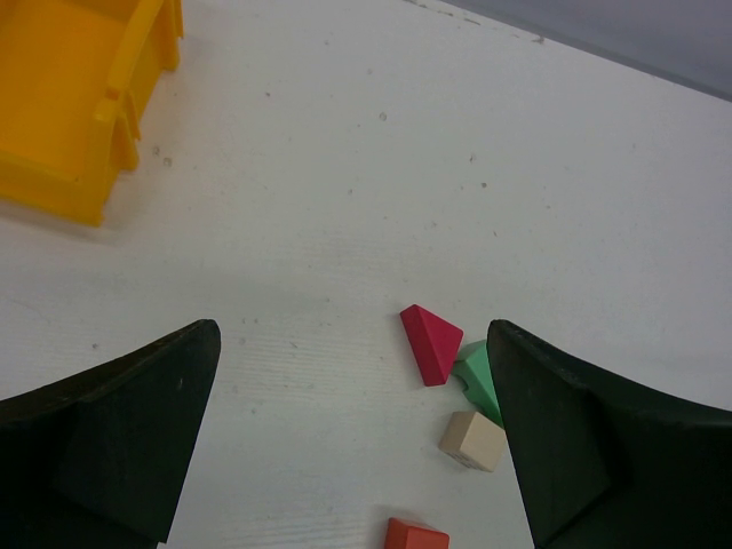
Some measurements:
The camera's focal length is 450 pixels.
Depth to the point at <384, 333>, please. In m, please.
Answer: 0.331 meters
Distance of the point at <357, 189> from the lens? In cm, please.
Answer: 35.8 centimeters
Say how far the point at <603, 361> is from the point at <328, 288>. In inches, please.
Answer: 10.3 inches
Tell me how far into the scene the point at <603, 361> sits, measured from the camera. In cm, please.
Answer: 40.2 centimeters
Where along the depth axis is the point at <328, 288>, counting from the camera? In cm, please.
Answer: 32.5 centimeters
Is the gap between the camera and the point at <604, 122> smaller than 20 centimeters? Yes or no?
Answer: no
